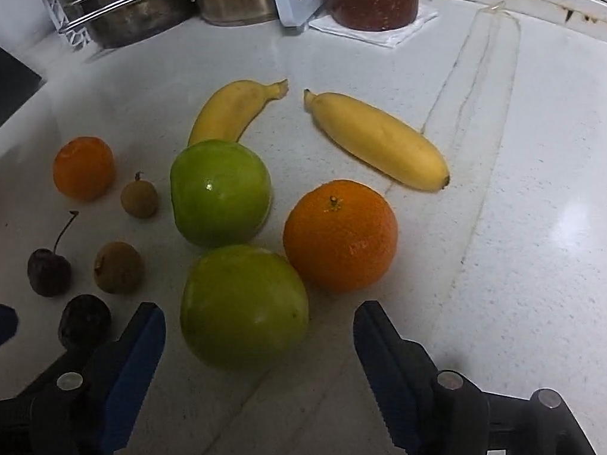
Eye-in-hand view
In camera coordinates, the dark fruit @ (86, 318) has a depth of 15.6 cm.
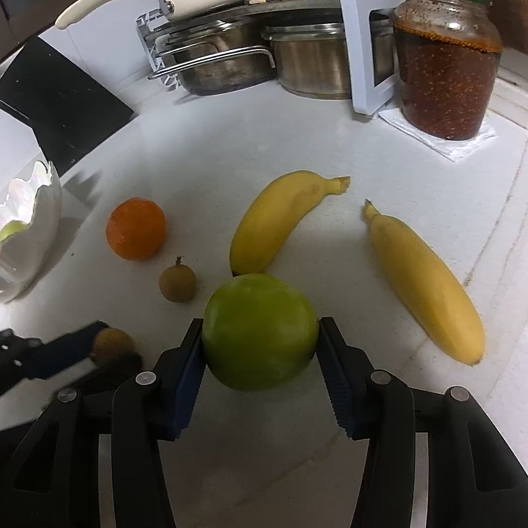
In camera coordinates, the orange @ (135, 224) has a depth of 17.6 cm.
